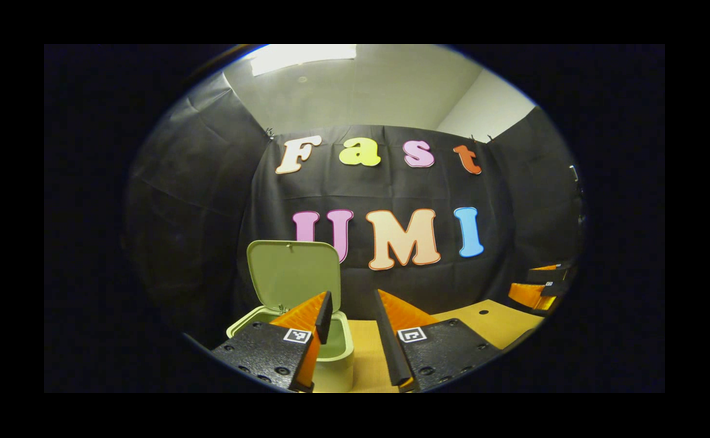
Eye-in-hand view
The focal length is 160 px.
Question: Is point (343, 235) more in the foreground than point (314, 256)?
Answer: no

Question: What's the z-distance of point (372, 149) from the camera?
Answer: 0.793 meters

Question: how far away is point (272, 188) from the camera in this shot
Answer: 0.776 meters

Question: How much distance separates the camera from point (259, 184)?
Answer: 0.783 meters

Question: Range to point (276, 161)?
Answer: 0.814 meters

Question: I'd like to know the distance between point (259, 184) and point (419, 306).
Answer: 1.145 meters

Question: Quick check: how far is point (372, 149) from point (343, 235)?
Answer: 0.564 meters

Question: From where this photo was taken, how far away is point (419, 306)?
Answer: 0.590 meters

